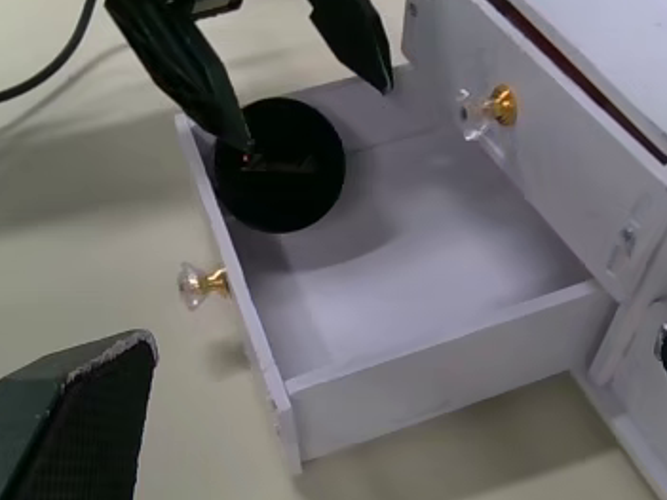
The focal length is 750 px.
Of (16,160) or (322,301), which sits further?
(16,160)

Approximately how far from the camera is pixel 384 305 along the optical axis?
0.970 feet

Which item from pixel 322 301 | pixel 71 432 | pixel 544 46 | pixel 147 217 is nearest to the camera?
pixel 71 432

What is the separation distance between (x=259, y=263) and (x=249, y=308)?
66 millimetres

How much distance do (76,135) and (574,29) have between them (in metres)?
0.255

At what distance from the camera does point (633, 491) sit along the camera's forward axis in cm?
25.7

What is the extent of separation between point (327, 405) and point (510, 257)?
0.382ft

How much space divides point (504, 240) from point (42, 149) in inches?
9.15

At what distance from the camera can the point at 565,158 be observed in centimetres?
23.5

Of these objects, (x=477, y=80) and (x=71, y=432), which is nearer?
(x=71, y=432)

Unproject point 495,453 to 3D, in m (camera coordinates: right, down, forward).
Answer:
(0.059, 0.074, 0.266)

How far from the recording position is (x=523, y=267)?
0.305 metres

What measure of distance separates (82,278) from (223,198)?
78 mm

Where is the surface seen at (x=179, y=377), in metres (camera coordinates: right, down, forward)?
(-0.059, 0.049, 0.289)

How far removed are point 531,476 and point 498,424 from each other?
0.023m

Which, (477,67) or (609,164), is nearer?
(609,164)

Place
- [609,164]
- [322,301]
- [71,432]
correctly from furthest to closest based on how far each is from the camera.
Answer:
[322,301] → [609,164] → [71,432]

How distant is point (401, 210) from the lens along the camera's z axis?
12.97 inches

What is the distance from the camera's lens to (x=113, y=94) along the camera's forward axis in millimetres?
407

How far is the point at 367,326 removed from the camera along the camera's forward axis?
0.289 metres

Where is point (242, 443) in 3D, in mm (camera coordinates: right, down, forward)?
(-33, 71, 270)

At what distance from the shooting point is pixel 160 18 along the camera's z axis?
10.60 inches

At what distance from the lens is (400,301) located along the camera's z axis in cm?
29.6
